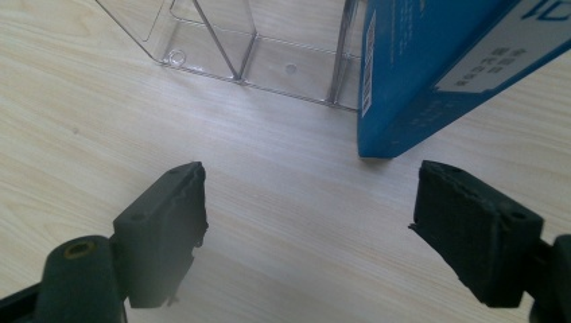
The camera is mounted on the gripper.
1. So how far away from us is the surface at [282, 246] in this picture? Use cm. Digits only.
21.6
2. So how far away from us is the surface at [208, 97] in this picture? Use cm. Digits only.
24.5
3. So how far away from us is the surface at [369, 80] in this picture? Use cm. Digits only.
18.8
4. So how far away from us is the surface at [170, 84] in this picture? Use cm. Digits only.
25.1
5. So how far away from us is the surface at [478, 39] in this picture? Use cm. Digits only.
7.2
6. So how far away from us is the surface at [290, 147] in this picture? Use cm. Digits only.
22.9
